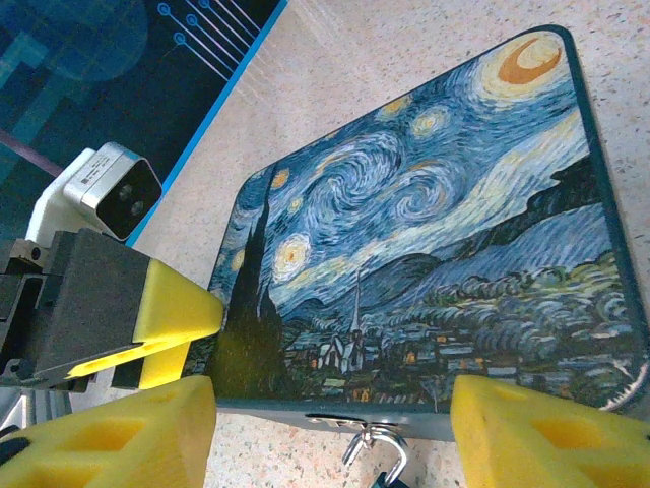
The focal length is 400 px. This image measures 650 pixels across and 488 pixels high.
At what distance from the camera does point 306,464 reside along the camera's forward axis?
0.673 ft

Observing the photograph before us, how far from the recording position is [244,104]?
0.55m

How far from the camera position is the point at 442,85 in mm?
153

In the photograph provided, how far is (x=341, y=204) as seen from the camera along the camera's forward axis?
0.16 m

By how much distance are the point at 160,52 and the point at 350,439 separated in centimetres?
65.2

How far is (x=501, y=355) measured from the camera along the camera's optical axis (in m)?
0.09

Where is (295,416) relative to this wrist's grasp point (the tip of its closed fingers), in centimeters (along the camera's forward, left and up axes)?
(4.8, 1.3, -2.5)

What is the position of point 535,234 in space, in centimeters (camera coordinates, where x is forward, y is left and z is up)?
(10.1, -5.4, 0.4)

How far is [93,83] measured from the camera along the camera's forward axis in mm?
582

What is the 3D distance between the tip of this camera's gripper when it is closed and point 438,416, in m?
0.03

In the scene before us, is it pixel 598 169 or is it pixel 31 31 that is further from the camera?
pixel 31 31

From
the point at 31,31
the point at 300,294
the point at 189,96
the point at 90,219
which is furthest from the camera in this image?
the point at 189,96

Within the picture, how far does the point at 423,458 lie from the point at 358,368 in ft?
0.26

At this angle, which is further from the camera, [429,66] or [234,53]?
[234,53]

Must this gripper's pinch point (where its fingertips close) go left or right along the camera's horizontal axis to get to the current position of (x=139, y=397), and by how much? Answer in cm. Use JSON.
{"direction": "left", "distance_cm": 3.9}

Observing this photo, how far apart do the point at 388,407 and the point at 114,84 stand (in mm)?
663

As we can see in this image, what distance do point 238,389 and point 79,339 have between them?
6.2 centimetres

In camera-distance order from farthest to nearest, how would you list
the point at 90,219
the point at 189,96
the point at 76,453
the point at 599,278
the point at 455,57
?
the point at 189,96 → the point at 455,57 → the point at 90,219 → the point at 599,278 → the point at 76,453

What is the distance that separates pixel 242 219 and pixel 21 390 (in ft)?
2.00

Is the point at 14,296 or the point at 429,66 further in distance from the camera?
the point at 429,66

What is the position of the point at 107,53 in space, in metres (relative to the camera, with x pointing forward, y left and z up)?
(0.584, 0.325, 0.289)

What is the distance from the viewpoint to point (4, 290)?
0.16 meters

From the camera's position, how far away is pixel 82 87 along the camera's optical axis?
575mm

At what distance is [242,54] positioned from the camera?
702 millimetres

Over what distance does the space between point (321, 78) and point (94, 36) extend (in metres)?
0.39

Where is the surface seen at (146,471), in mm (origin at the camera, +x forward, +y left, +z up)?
(62, 28, -35)

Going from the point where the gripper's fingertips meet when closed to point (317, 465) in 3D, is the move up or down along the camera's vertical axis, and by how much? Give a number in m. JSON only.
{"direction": "down", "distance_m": 0.075}
